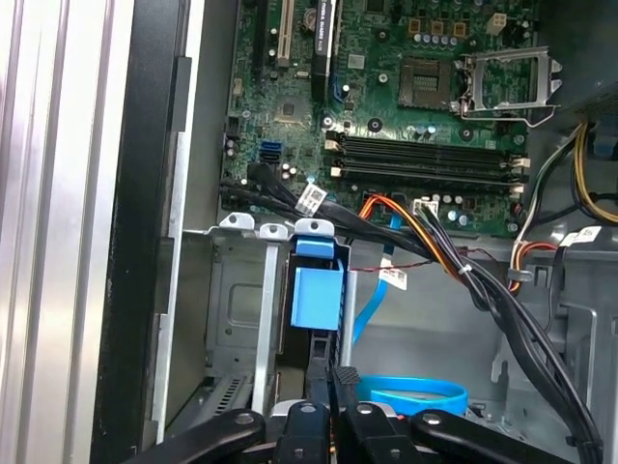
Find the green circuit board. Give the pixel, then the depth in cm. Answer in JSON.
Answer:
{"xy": [386, 98], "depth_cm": 31.2}

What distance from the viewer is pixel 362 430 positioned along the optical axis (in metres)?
0.101

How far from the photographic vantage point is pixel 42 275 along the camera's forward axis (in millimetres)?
330

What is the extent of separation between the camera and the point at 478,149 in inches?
11.97

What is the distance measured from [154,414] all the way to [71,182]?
255mm

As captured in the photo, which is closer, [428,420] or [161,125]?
[428,420]

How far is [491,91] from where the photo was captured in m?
0.310

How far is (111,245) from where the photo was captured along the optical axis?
153 millimetres

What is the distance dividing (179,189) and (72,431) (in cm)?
29.3

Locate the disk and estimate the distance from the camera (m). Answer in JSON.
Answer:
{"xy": [317, 298], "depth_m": 0.169}

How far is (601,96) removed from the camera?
25.1 cm

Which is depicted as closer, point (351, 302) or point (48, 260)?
point (351, 302)

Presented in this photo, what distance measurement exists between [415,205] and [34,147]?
328 mm

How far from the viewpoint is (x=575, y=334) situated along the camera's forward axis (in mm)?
299

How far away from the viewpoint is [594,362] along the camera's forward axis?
217 mm

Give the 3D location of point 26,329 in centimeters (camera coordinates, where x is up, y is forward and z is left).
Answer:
(-8.0, 32.9, 24.3)

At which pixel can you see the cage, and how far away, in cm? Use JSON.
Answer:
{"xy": [240, 290], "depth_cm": 32.3}

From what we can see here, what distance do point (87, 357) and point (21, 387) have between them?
0.203ft

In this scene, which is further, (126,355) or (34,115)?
(34,115)

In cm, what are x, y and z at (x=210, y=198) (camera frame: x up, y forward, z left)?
(2.8, 28.5, 7.1)
